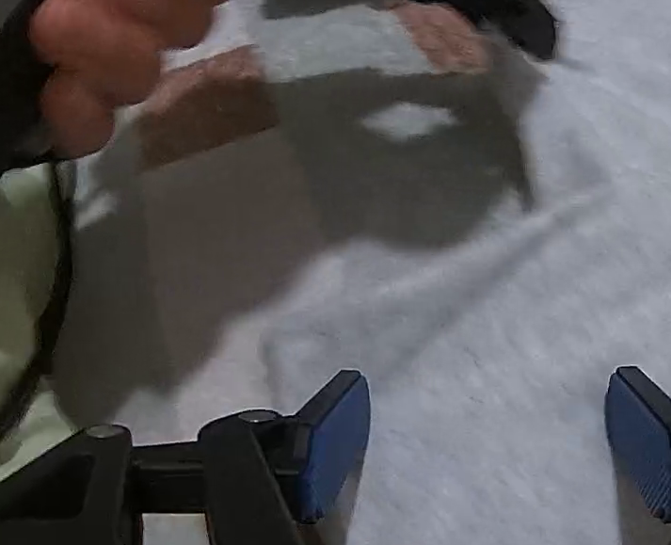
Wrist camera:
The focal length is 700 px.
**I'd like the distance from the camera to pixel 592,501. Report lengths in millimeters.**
164 millimeters

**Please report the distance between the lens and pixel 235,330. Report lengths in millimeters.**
231 millimeters

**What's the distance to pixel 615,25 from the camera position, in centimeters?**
30.7 centimeters

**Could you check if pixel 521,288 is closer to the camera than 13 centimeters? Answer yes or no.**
no

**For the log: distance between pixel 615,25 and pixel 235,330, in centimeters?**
23.1 centimeters

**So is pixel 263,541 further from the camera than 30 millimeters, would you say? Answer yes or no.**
yes

